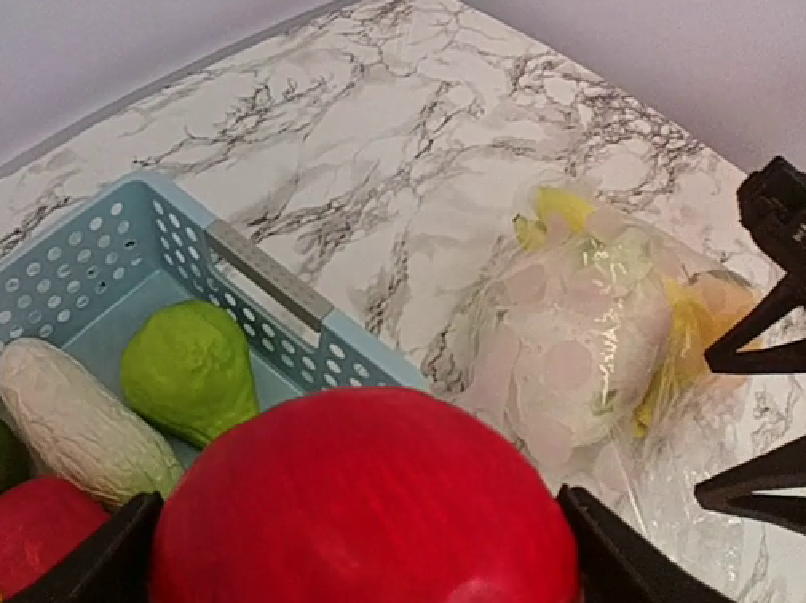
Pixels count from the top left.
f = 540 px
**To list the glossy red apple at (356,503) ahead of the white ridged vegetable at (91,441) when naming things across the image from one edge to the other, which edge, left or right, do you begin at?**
right

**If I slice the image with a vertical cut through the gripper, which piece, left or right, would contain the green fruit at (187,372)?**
left

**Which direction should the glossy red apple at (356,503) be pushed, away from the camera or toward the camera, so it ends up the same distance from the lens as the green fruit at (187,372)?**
away from the camera

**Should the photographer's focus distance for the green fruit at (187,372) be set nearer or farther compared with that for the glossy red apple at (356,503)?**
farther

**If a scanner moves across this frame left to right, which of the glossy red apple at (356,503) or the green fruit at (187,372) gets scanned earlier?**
the green fruit

